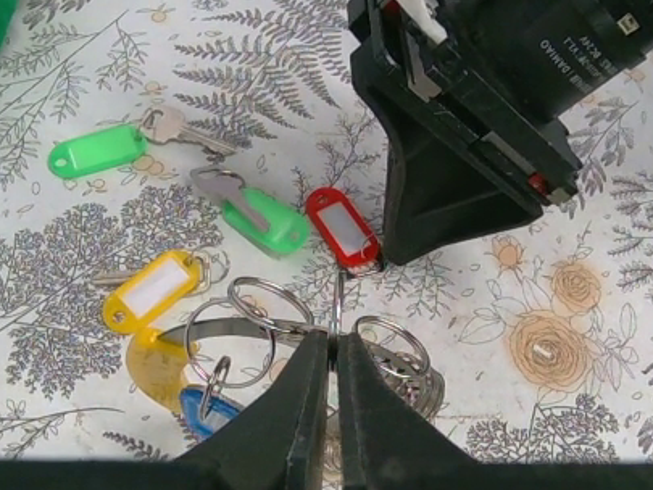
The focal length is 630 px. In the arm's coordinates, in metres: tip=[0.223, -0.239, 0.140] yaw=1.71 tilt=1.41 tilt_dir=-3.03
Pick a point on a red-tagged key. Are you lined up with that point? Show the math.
Red-tagged key: at (353, 245)
Going straight down, the gripper lands at: (291, 467)
Offset right in the picture ~ 0.026 m
Offset up in the picture ~ 0.105 m
Picture right, in the arm's axes = (cos(yaw), sin(yaw)) = (cos(1.71), sin(1.71)) = (-0.139, 0.990)
Picture up, in the arm's axes = (-sin(yaw), cos(yaw)) = (-0.990, -0.139)
Move = offset right * picture right + offset up * picture up = 0.026 * (-0.139, 0.990) + 0.105 * (-0.990, -0.139) = (-0.108, 0.011) m
Target = tip + move = (0.223, -0.239) + (-0.108, 0.011) = (0.115, -0.228) m
Distance to move = sqrt((-0.108)**2 + 0.011**2) = 0.109 m
Lined up (within 0.02 m)? 0.109 >= 0.02, so no
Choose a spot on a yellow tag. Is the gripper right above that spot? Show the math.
Yellow tag: at (168, 278)
Going straight down, the gripper lands at: (291, 467)
Offset right in the picture ~ -0.059 m
Offset up in the picture ~ 0.080 m
Picture right, in the arm's axes = (cos(yaw), sin(yaw)) = (cos(1.71), sin(1.71)) = (-0.139, 0.990)
Picture up, in the arm's axes = (-sin(yaw), cos(yaw)) = (-0.990, -0.139)
Move = offset right * picture right + offset up * picture up = -0.059 * (-0.139, 0.990) + 0.080 * (-0.990, -0.139) = (-0.071, -0.070) m
Target = tip + move = (0.223, -0.239) + (-0.071, -0.070) = (0.152, -0.309) m
Distance to move = sqrt((-0.071)**2 + (-0.070)**2) = 0.100 m
Lined up (within 0.02 m)? 0.100 >= 0.02, so no
